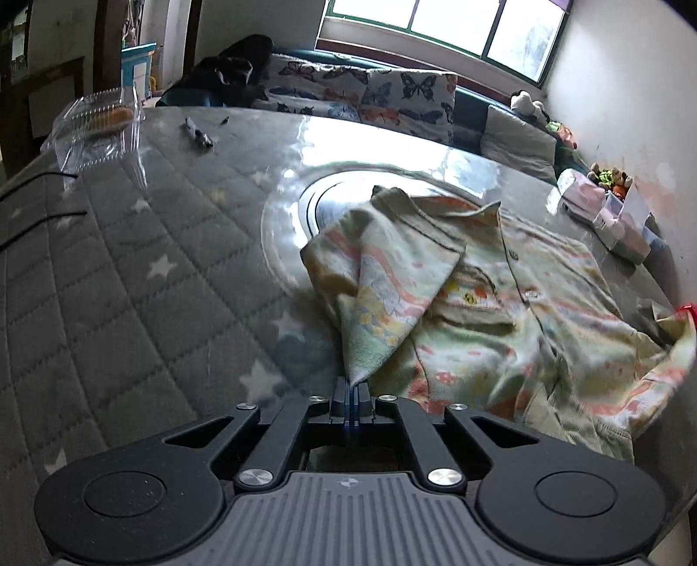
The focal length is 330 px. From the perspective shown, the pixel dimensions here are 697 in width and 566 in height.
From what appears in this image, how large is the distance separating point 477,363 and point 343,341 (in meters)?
0.085

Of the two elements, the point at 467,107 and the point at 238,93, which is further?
the point at 467,107

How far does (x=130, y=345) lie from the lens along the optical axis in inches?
6.30

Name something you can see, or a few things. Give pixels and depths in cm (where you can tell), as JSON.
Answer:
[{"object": "sofa", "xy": [392, 96], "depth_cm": 156.2}, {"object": "clear plastic food box", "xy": [99, 126]}, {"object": "tissue pack", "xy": [610, 213], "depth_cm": 45.9}, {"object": "glass-topped table", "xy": [153, 261]}]

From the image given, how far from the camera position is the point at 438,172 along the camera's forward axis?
449mm

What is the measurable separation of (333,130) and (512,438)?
1.709 feet

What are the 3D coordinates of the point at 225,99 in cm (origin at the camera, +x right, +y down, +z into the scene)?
(-56.0, -92.3, 114.5)

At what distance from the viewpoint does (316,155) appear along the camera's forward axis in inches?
15.35

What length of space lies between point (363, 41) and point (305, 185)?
2.480 metres

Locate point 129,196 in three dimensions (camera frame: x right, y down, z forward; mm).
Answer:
(-221, -110, 253)

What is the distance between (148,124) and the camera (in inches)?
15.29

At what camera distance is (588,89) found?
5.298ft

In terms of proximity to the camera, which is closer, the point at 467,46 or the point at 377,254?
the point at 377,254

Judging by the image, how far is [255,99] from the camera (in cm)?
141.4

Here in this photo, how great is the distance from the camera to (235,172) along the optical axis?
1.037ft

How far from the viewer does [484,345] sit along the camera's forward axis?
0.213 metres

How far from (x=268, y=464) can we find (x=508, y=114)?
2.312m

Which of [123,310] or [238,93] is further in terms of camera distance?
[238,93]
